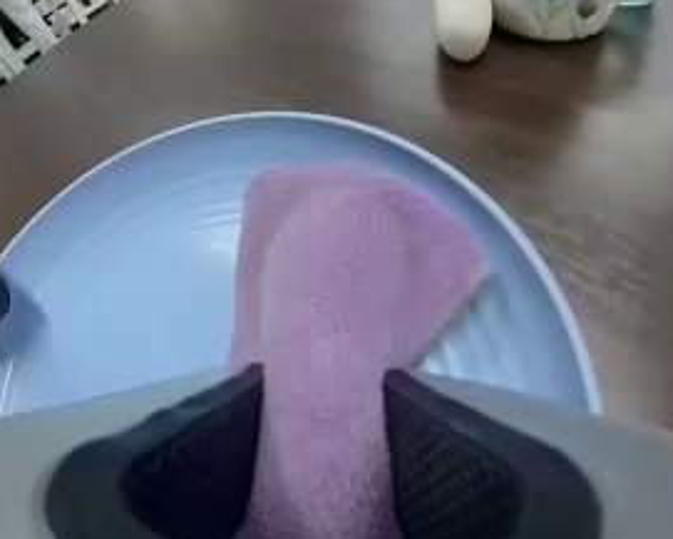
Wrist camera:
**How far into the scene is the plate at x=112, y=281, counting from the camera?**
Roughly 16.5 centimetres

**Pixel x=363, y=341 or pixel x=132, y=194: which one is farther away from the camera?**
Pixel x=132, y=194

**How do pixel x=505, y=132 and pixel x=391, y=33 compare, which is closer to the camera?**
Pixel x=505, y=132

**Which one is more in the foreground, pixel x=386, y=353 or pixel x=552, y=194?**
Pixel x=386, y=353

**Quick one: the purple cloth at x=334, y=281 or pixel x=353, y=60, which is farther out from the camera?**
Pixel x=353, y=60

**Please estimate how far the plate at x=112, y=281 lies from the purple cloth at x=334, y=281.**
Roughly 12.1 centimetres

